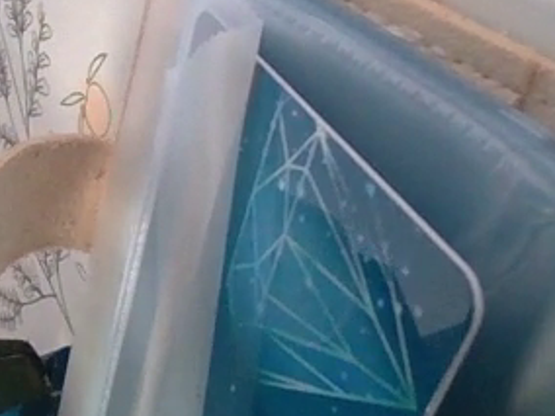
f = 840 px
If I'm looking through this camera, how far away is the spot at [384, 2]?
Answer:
8.8 cm
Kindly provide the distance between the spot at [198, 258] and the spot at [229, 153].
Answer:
1.3 cm
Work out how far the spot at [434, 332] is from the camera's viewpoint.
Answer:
6.7 cm
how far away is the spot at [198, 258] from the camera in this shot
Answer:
9.1 cm
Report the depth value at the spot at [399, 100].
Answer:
7.2 cm
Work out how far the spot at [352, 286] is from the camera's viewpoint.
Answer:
7.3 cm
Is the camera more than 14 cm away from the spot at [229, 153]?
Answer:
No
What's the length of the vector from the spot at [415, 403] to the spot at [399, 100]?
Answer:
2.5 cm
